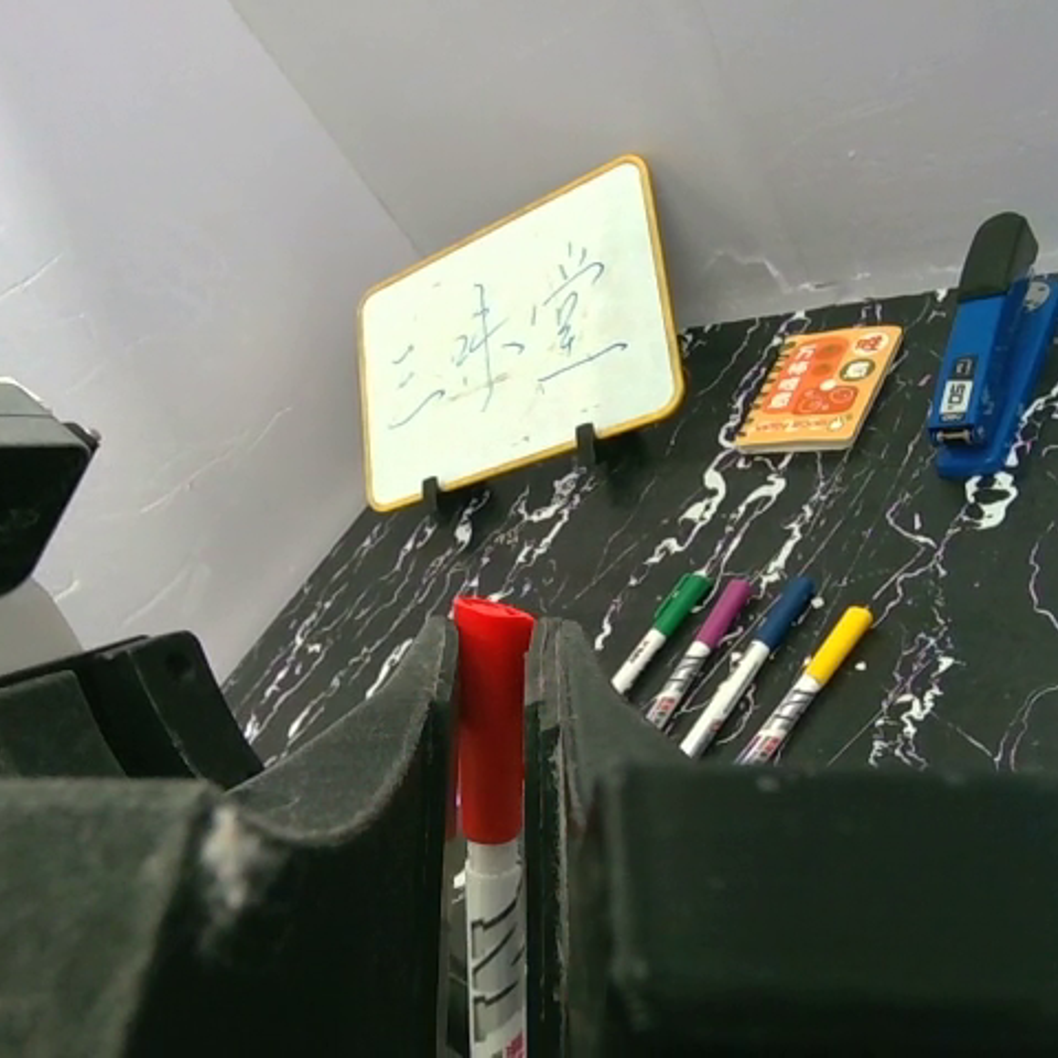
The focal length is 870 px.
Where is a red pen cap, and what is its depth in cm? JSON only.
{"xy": [494, 633], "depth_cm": 14.0}
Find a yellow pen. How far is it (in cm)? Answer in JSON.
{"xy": [856, 618], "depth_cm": 40.1}
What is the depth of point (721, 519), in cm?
52.1
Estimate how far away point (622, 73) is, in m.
0.60
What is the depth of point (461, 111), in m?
0.71
